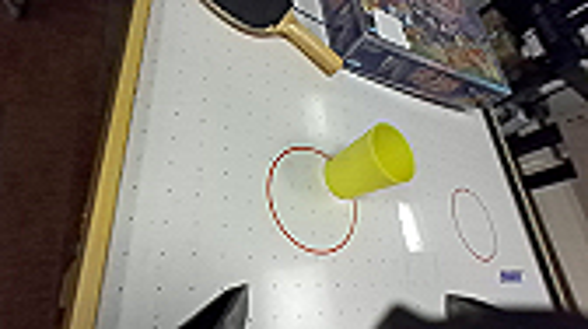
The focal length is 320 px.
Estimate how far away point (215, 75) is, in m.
0.34
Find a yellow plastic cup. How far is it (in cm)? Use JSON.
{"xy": [372, 166], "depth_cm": 31.5}
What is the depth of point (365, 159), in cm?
32.0
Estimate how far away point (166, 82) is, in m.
0.31
